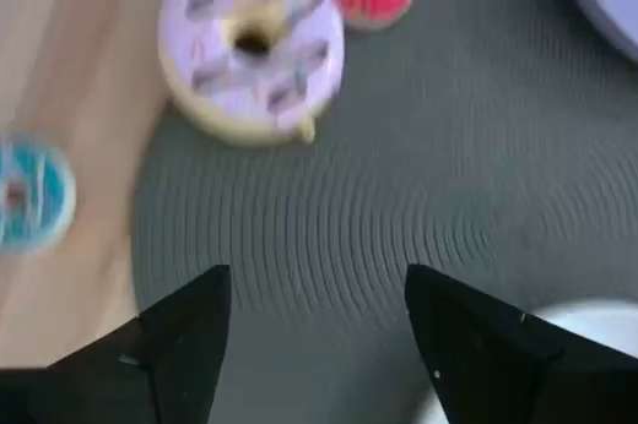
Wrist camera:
<question>Which way must the camera pan, right or left, for the pink-frosted donut seen at (222, 71) to leave the frame without ever passing the middle?
A) right
B) left</question>
<answer>A)</answer>
<question>Which side of the small blue donut seen at (15, 190), left or right from the camera's view, can a gripper come in from sideways with no risk of bumping the pink-frosted donut seen at (222, 71)?
A) left
B) right</question>
<answer>A)</answer>
<question>Would a sideways shift to the camera's right take the gripper toward or away from the small blue donut seen at (15, 190)?
A) toward
B) away from</question>
<answer>B)</answer>
